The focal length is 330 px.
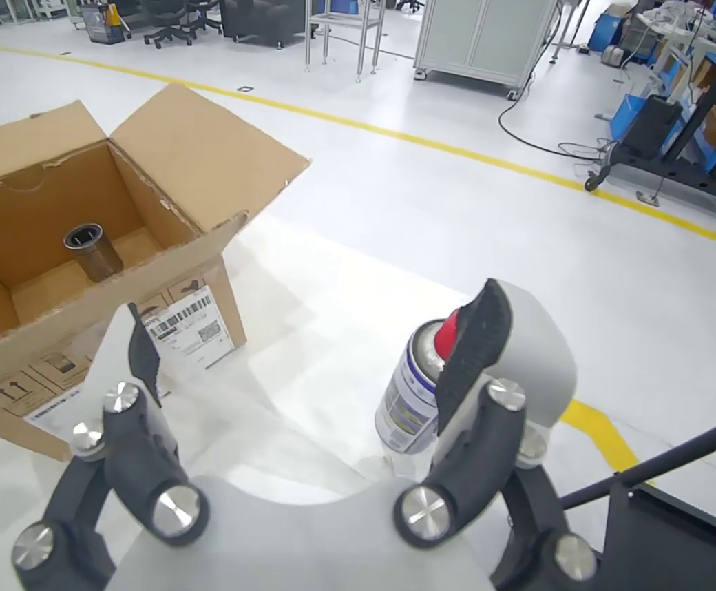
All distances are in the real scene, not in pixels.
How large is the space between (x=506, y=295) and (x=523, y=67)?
11.799 feet

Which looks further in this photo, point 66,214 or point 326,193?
point 326,193

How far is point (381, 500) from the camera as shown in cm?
6.2

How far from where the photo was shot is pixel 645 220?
1.915m

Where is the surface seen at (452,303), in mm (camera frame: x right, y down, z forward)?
(128, 13, 482)

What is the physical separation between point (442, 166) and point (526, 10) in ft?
5.583

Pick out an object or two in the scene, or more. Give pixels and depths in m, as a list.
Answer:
- cylinder (92, 252): 0.389 m
- can (409, 396): 0.265 m

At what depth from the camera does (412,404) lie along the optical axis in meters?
0.270

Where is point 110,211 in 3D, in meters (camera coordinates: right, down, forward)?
(-0.380, -0.128, 0.449)

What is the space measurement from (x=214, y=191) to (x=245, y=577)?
326mm

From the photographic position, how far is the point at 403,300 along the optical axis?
1.571 ft

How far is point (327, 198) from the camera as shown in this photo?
1748 mm

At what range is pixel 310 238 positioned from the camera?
1.789 feet

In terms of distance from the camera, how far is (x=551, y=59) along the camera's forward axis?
4.139 metres

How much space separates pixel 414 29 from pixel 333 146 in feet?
13.132

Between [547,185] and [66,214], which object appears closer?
[66,214]

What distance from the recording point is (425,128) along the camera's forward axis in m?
2.439

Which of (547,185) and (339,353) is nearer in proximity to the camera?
(339,353)
